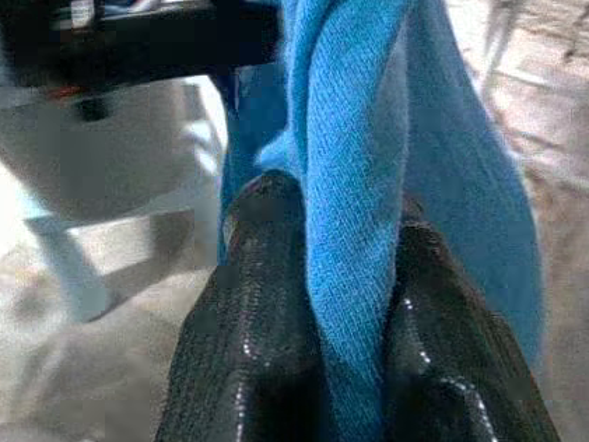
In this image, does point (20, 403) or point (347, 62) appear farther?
point (20, 403)

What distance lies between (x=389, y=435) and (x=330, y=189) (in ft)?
0.088

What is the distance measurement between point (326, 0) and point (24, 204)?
0.847m

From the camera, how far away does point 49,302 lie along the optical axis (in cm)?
101.3

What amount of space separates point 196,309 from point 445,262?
0.029 metres

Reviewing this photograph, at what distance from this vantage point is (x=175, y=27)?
176 mm

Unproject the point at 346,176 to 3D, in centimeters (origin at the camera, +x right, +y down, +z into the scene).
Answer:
(0.6, -0.5, 6.3)

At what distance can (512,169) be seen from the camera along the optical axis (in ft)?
0.488

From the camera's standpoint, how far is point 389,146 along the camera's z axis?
2.53 inches

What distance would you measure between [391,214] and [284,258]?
0.013 metres

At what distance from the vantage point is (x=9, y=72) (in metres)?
0.176

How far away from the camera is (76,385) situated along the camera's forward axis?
93.1 cm

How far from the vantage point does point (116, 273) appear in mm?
1035

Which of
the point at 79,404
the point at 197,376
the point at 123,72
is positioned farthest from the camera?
the point at 79,404

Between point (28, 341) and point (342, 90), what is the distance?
104.5cm

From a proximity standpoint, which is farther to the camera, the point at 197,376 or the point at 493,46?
the point at 493,46

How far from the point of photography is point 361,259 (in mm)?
61

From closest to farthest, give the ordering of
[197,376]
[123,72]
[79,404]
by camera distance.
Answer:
[197,376] < [123,72] < [79,404]

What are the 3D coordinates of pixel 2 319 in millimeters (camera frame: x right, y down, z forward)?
(-516, 174, 1001)

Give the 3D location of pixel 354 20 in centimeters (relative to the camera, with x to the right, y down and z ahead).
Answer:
(0.7, -2.3, 6.5)

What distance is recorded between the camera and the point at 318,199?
2.51 inches

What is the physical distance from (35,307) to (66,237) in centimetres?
21.9

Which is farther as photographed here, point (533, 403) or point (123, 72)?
point (123, 72)
